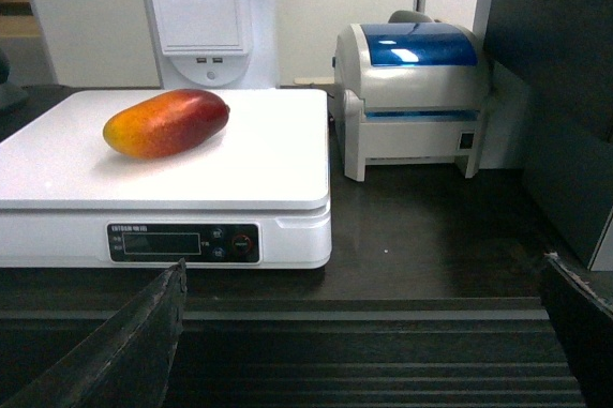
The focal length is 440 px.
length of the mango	11.6 cm.
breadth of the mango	5.8 cm.
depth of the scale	42.6 cm.
